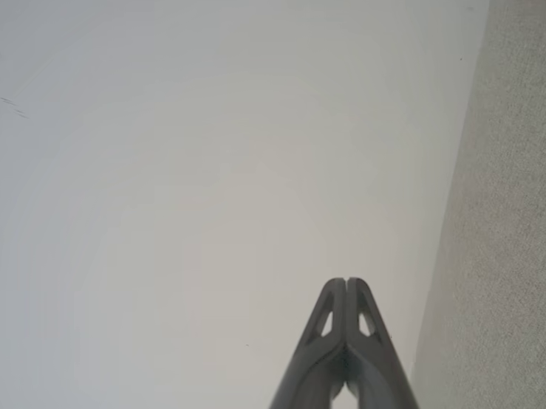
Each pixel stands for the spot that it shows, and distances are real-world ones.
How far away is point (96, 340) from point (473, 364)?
0.692 m

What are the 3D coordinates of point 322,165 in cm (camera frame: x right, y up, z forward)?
(7.7, 6.0, 56.2)

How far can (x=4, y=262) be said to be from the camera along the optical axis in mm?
669

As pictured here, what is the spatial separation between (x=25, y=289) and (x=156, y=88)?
1.385ft

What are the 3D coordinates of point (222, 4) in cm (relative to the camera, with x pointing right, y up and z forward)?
(-6.3, 25.9, 50.0)

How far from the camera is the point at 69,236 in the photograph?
663 millimetres

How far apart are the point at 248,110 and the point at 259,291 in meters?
0.313

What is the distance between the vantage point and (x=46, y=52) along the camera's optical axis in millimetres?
550

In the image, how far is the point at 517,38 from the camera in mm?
225

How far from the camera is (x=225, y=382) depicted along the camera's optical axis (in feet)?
2.507

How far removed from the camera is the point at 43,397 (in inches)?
31.36

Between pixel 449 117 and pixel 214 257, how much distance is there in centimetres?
45.5

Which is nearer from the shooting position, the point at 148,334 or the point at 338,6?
the point at 338,6

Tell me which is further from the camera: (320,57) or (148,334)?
(148,334)

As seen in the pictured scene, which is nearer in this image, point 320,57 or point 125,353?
point 320,57

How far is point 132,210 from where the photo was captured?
2.086ft

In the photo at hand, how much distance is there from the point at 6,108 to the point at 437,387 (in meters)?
0.686

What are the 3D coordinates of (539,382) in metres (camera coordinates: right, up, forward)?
(0.153, -0.104, 0.179)

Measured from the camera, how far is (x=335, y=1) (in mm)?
493

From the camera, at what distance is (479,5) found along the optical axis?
47.9 centimetres

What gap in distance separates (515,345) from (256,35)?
0.475 m
